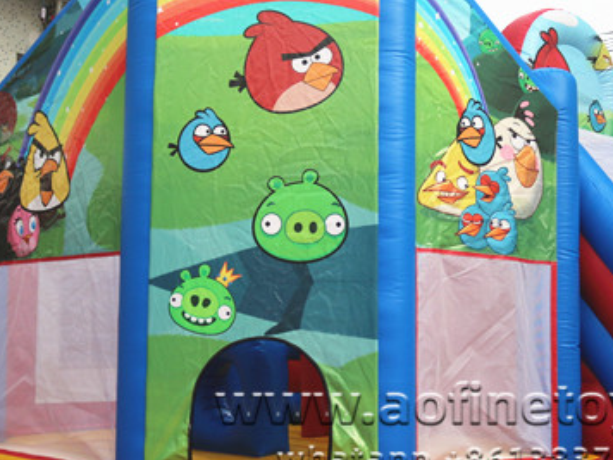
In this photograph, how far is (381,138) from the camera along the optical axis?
5.54 meters

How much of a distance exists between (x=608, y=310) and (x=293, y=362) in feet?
10.9

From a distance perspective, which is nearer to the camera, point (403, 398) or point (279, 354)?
point (403, 398)

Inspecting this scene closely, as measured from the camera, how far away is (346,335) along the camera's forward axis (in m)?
5.49

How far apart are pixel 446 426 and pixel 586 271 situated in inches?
64.1

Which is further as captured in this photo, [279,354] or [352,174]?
[279,354]

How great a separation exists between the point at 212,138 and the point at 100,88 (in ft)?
3.41

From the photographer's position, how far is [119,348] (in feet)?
18.6

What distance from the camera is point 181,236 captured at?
5620 millimetres

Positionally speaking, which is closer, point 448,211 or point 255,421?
point 448,211

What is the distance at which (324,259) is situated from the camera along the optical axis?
5550mm

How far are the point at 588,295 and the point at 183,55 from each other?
121 inches

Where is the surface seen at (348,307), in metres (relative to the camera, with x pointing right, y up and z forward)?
(0.23, -0.42, 5.49)

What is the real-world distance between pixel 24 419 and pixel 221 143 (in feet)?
7.94

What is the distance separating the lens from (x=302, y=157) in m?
5.62

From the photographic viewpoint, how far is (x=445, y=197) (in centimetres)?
590

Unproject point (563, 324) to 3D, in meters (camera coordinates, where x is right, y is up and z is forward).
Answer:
(1.66, -0.61, 6.39)

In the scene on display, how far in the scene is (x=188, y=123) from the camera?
5701mm

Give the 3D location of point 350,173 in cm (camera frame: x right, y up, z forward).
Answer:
(25, 32, 556)

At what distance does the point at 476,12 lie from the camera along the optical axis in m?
6.33

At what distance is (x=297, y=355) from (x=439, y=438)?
11.0 ft
